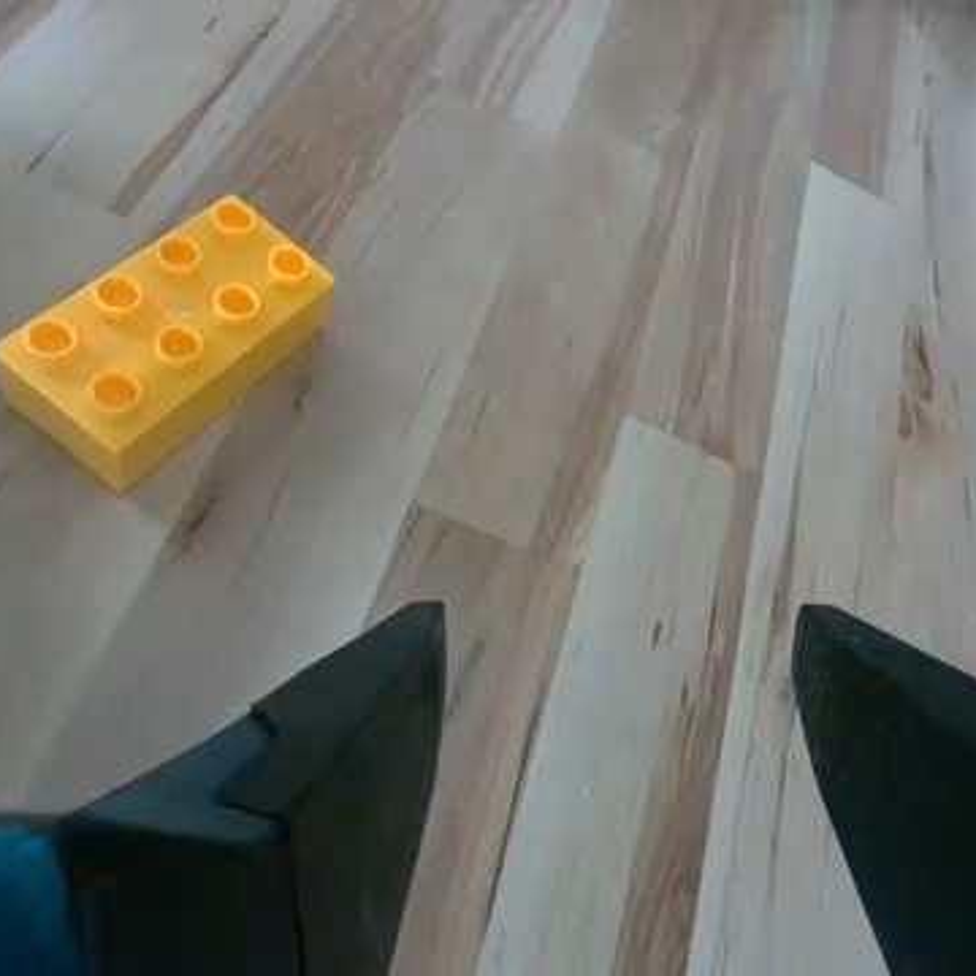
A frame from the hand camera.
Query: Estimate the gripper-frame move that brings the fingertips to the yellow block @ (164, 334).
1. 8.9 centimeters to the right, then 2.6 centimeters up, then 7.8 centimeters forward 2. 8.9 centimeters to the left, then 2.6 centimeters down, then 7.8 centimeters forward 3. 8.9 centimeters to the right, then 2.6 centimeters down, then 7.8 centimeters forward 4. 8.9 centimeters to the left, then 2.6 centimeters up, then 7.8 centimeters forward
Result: 4
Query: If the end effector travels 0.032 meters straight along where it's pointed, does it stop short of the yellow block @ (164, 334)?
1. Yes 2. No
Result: 1
